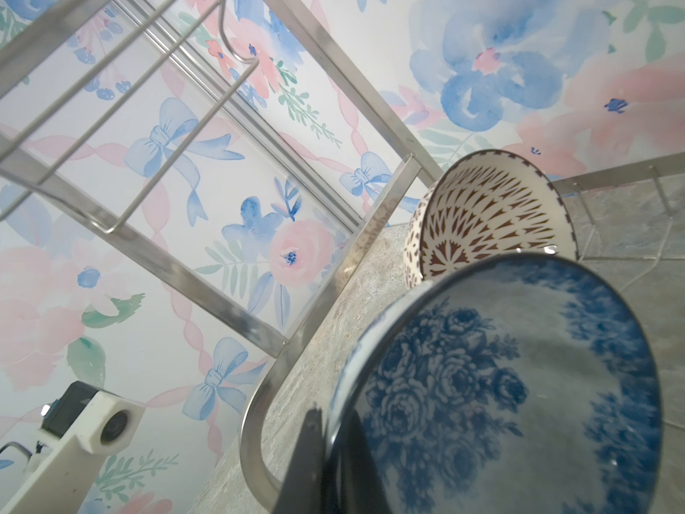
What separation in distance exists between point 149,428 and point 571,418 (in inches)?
23.15

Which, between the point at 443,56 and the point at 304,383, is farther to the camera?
the point at 304,383

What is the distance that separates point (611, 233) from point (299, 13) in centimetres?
27.2

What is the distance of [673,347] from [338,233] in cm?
52.3

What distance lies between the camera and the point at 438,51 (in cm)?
27.6

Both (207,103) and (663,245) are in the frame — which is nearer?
(663,245)

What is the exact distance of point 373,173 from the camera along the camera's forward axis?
484 mm

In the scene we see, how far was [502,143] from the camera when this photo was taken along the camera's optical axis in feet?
1.00

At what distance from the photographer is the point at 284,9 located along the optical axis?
0.19 m

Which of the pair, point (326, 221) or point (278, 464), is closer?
point (278, 464)

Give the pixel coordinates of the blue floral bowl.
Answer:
(503, 382)

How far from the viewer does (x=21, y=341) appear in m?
0.41

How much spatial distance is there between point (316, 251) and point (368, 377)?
556mm

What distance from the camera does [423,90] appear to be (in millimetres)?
316

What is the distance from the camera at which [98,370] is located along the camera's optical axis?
453mm

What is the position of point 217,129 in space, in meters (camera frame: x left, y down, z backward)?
(0.228, -0.217, -0.538)

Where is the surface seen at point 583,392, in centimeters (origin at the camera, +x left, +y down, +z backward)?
(-9.4, 4.9, -11.8)

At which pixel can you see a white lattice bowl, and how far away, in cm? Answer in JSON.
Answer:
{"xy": [489, 211], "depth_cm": 20.2}

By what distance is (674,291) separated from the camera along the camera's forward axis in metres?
0.18
